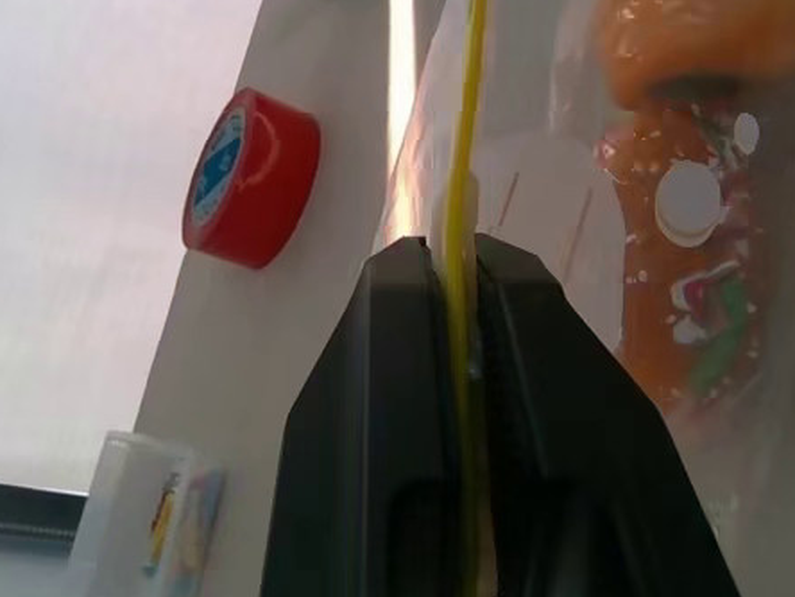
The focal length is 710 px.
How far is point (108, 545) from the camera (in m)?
0.443
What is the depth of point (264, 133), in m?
0.436
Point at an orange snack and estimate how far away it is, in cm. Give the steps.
Pixel: (675, 162)
Endpoints: (674, 108), (694, 412)
Span in pixels = √((694 - 674)² + (412 - 108)²) = 305 px
Real span ≈ 7.2 cm
Depth = focal length × real span / span in pixels = 710 × 7.2 / 305 = 16.8 cm
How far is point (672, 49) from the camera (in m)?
0.161
